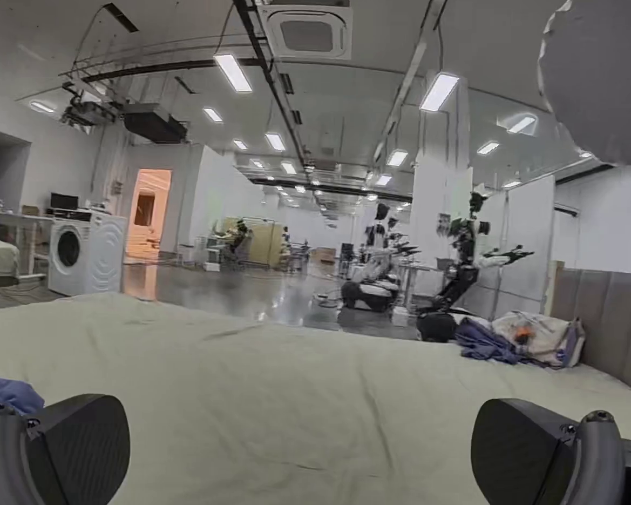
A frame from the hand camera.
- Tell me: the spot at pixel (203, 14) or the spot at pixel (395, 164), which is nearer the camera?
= spot at pixel (203, 14)
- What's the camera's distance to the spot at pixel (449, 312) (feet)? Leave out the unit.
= 8.7
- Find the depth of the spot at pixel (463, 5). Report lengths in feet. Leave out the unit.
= 12.3
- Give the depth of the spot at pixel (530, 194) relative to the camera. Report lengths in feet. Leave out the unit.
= 9.1
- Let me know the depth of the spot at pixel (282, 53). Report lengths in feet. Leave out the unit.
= 11.4
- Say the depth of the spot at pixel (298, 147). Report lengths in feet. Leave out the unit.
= 27.2
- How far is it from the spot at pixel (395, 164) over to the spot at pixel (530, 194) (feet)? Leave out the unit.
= 17.3
